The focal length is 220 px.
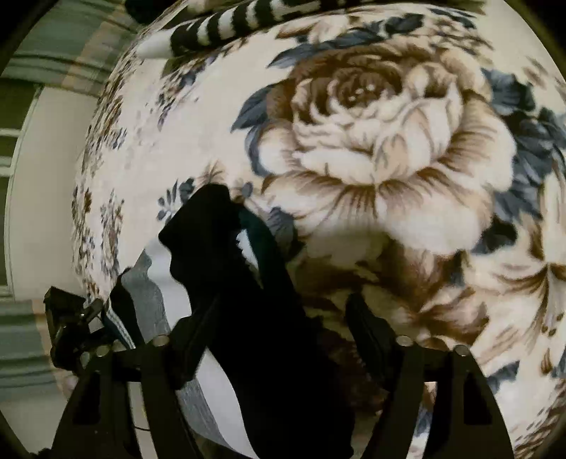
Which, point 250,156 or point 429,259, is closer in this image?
point 429,259

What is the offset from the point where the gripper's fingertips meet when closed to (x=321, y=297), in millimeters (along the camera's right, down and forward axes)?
(27, 3, 22)

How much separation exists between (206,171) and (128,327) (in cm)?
19.7

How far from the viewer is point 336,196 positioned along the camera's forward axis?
14.1 cm

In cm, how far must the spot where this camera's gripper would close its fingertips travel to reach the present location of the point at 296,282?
3.3

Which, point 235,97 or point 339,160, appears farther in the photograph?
point 235,97

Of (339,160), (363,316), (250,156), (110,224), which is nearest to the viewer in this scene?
(363,316)

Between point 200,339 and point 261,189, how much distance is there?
0.405ft

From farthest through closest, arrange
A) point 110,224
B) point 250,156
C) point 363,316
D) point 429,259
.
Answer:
1. point 110,224
2. point 250,156
3. point 429,259
4. point 363,316

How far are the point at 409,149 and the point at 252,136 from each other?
0.418 ft

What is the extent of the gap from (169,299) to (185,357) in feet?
0.351

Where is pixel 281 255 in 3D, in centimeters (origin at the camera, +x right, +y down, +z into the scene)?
(0.0, 1.0, 16.5)

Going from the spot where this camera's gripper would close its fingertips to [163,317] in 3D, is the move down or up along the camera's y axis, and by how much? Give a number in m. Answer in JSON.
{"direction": "down", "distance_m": 0.029}

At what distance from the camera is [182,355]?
0.067 m

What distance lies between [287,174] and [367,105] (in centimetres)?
7.9

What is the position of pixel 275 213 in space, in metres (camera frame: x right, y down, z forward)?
(-0.004, -0.022, 0.166)

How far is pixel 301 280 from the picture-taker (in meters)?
0.158

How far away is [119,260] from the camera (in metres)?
0.335

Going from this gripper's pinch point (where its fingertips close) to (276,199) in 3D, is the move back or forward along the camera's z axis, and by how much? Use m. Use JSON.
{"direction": "forward", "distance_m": 0.035}

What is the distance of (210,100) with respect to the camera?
205 mm

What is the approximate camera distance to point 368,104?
0.122 metres

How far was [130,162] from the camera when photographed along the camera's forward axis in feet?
1.055

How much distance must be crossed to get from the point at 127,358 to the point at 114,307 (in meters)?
0.206

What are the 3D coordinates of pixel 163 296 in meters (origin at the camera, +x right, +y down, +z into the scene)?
(-0.098, 0.046, 0.161)

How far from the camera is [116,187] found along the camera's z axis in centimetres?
35.6

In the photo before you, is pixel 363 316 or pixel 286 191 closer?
pixel 363 316

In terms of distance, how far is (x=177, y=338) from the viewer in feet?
0.245
